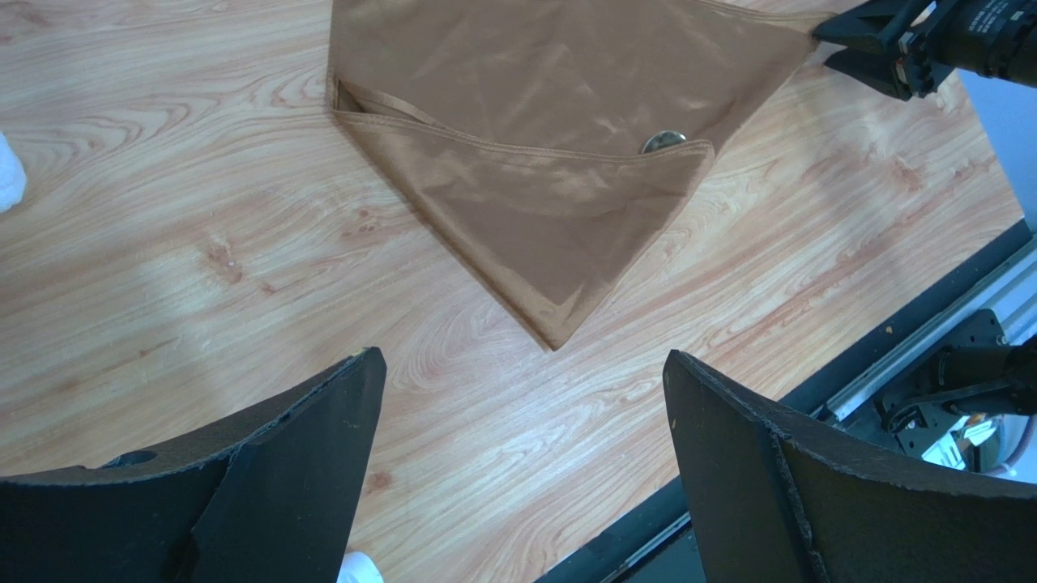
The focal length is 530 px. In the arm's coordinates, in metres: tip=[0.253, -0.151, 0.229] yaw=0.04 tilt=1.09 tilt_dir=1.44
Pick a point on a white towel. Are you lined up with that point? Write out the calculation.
White towel: at (12, 172)
Going straight down, the gripper lands at: (421, 382)
Gap right in the picture ~ -0.229 m
Gap up in the picture ~ 0.107 m
Picture right, in the arm's axes = (cos(yaw), sin(yaw)) = (cos(0.04), sin(0.04)) = (0.999, 0.040)
Picture up, in the arm's axes = (-sin(yaw), cos(yaw)) = (-0.040, 0.999)
Move = gap right * picture right + gap up * picture up = -0.229 * (0.999, 0.040) + 0.107 * (-0.040, 0.999) = (-0.233, 0.098) m
Goal = tip + move = (0.253, -0.151) + (-0.233, 0.098) = (0.020, -0.053) m
Distance to move = sqrt((-0.233)**2 + 0.098**2) = 0.253 m
Lined up (within 0.02 m)? 0.253 >= 0.02, so no
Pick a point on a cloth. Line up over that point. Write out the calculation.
Cloth: at (502, 98)
Going straight down, the gripper lands at: (421, 382)
Gap right in the picture ~ 0.051 m
Gap up in the picture ~ 0.217 m
Picture right, in the arm's axes = (cos(yaw), sin(yaw)) = (cos(0.04), sin(0.04)) = (0.999, 0.040)
Picture up, in the arm's axes = (-sin(yaw), cos(yaw)) = (-0.040, 0.999)
Move = gap right * picture right + gap up * picture up = 0.051 * (0.999, 0.040) + 0.217 * (-0.040, 0.999) = (0.042, 0.219) m
Goal = tip + move = (0.253, -0.151) + (0.042, 0.219) = (0.295, 0.068) m
Distance to move = sqrt(0.042**2 + 0.219**2) = 0.223 m
Already lined up (within 0.02 m)? 0.223 >= 0.02, so no
